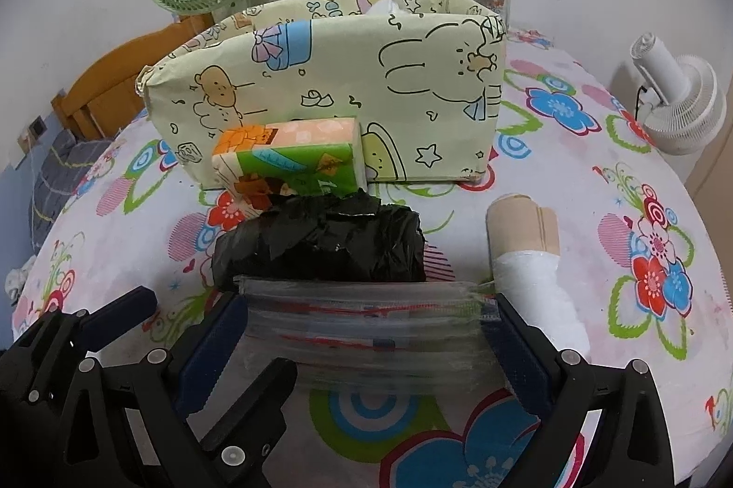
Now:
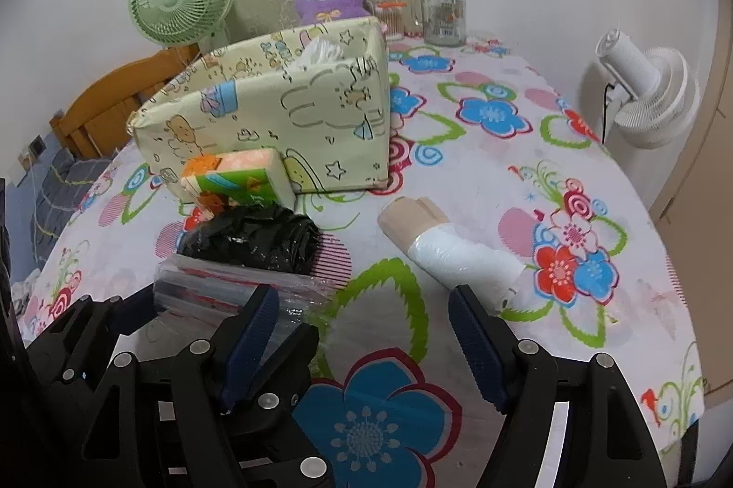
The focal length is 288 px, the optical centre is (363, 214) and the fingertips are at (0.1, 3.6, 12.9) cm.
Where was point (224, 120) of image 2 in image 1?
[284, 76]
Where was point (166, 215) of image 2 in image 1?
[182, 204]
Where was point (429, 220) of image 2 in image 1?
[546, 224]
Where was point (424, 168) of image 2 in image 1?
[514, 161]
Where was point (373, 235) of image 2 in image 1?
[475, 239]
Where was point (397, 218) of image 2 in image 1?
[514, 221]
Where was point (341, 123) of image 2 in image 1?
[453, 96]
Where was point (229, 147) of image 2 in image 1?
[286, 115]
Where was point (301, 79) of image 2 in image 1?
[415, 28]
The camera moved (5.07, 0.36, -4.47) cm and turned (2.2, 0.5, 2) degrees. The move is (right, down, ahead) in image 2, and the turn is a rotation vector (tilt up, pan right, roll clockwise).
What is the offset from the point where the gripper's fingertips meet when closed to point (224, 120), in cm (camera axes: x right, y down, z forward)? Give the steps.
Same point in image 1: (284, 76)
Lens distortion: too large to triangulate
Estimated depth ~ 16.2 cm
Right of the camera ~ -8.9 cm
Down from the camera ~ -6.0 cm
From the fingertips = (right, down, depth) - fingertips = (-8.9, -6.0, 16.2) - (0.1, 3.6, 12.9) = (-9.0, -9.6, 3.3) cm
Is that point where the fingertips would close? no
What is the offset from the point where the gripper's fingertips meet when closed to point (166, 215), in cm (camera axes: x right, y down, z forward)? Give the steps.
Same point in image 1: (182, 204)
Lens distortion: too large to triangulate
Estimated depth ~ 22.8 cm
Right of the camera ~ -18.7 cm
Down from the camera ~ 0.1 cm
From the fingertips = (right, down, depth) - fingertips = (-18.7, 0.1, 22.8) - (0.1, 3.6, 12.9) = (-18.8, -3.5, 9.9) cm
Is that point where the fingertips would close? no
